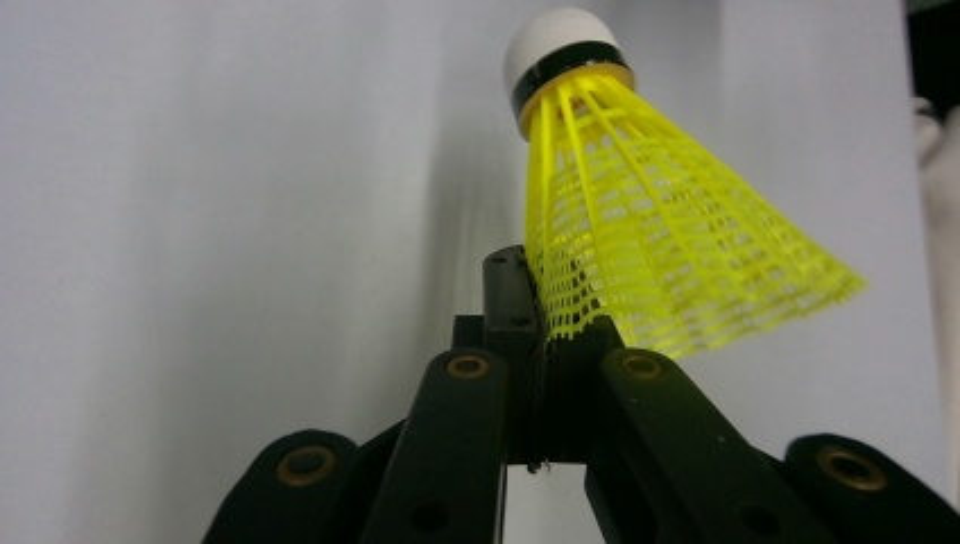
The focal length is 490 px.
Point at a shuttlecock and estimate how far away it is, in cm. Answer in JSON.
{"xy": [657, 243], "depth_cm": 8.8}
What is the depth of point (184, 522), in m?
0.138
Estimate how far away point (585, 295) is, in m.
0.090
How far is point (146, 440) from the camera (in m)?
0.141
